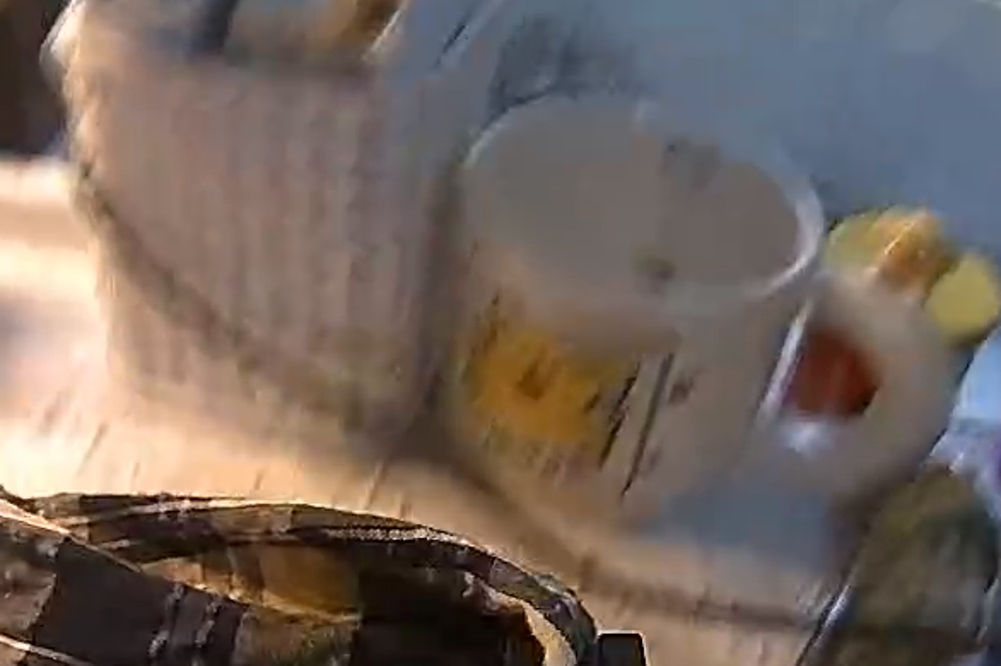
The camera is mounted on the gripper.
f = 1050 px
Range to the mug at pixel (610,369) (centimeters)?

26.1 centimeters

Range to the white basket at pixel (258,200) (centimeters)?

24.4 centimeters

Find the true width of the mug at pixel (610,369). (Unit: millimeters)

126 millimeters

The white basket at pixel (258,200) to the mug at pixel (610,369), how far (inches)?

3.8 inches

